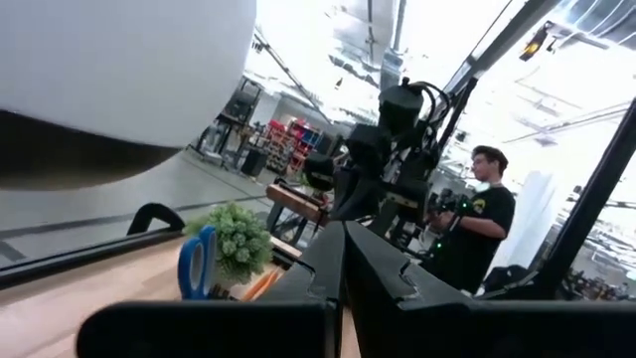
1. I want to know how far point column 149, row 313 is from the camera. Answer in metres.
0.03
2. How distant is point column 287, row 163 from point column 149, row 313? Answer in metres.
5.42
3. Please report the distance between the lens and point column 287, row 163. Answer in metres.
5.42
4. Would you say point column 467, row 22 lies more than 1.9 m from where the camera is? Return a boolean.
True
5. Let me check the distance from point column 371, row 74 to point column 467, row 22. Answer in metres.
1.90
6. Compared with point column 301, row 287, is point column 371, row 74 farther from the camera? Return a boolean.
True
